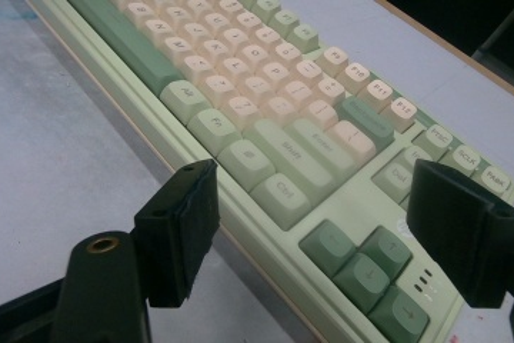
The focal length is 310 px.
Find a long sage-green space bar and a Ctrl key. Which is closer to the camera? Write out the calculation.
Long sage-green space bar: at (147, 62), depth ≈ 15.9 cm
Ctrl key: at (277, 196), depth ≈ 13.2 cm
Depths: 13.2 < 15.9
Closer to the camera: Ctrl key
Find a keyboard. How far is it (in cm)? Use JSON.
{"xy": [219, 73], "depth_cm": 17.6}
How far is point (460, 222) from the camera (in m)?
0.077
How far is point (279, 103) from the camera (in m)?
0.167
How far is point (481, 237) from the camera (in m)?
0.071
